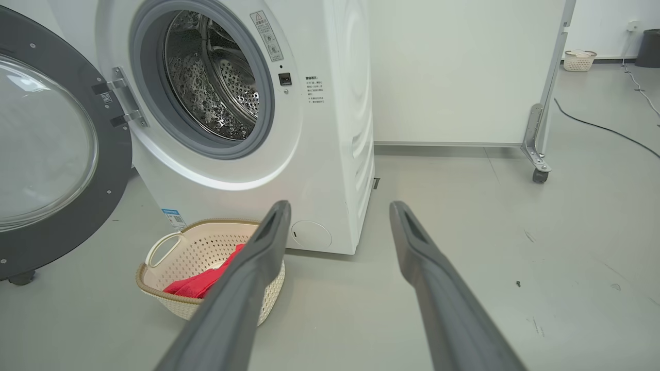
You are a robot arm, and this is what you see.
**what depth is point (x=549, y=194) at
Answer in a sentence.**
Point (x=549, y=194) is at a depth of 32.7 inches.

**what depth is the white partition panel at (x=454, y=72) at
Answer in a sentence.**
The white partition panel at (x=454, y=72) is at a depth of 36.0 inches.

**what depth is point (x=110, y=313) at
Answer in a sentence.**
Point (x=110, y=313) is at a depth of 26.0 inches.

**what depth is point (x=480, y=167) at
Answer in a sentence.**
Point (x=480, y=167) is at a depth of 40.6 inches.

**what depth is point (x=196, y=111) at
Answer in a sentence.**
Point (x=196, y=111) is at a depth of 26.3 inches.

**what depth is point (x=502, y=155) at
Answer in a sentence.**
Point (x=502, y=155) is at a depth of 42.6 inches.

